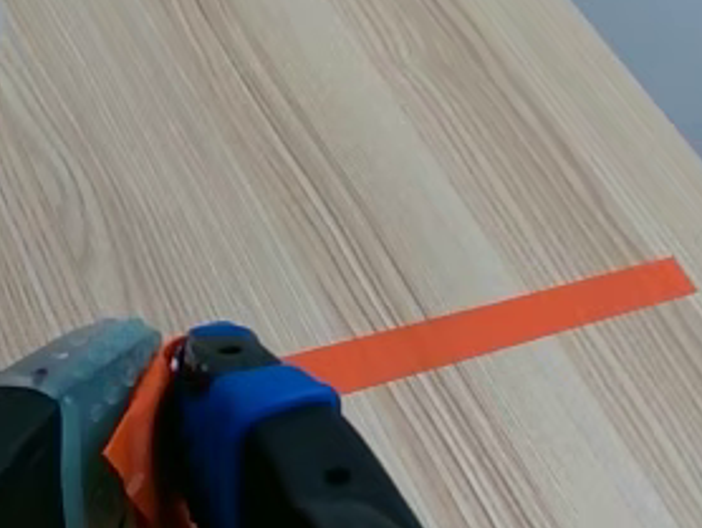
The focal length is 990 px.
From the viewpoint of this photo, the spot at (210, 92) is 42 cm away.
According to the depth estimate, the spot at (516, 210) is 44 cm from the camera.
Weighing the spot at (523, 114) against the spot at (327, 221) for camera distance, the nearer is the spot at (327, 221).
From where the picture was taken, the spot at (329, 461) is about 9 cm away.
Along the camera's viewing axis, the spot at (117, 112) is 39 cm out.
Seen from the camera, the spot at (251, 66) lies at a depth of 44 cm.
